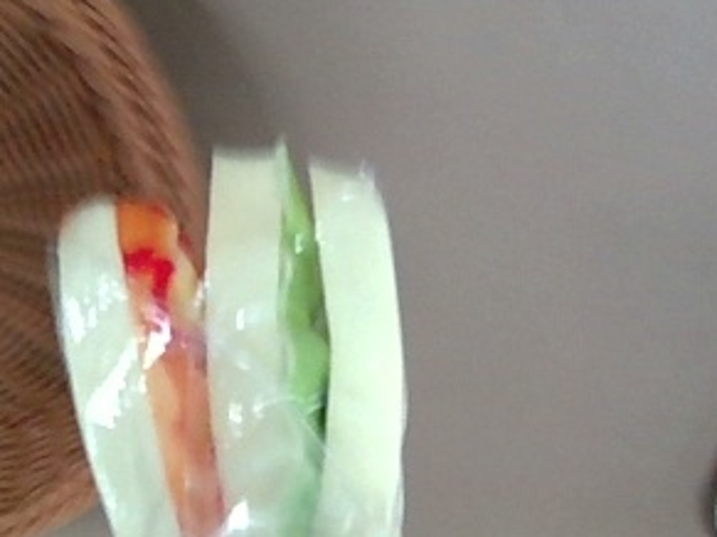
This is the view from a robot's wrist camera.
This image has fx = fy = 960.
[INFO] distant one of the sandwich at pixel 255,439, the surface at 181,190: surface at 181,190
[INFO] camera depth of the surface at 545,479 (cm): 43.7
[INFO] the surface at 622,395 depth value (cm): 42.0
